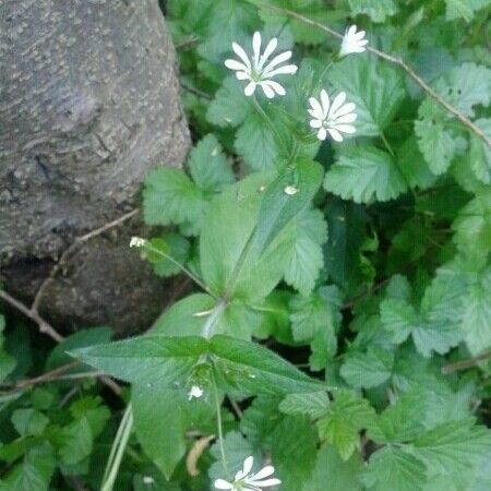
max dimension of the flower petal at (256, 47) - 0.4 inches
max dimension of the green leaf at (146, 358) - 1.5 inches
true width of the flower petal at (256, 47) - 0.1 inches
the flower petal at (256, 47) depth (from camera) - 14.2 inches
the white flower at (261, 67) span across - 0.8 inches
dist the green leaf at (146, 358) to the dry stick at (72, 249) - 3.6 inches
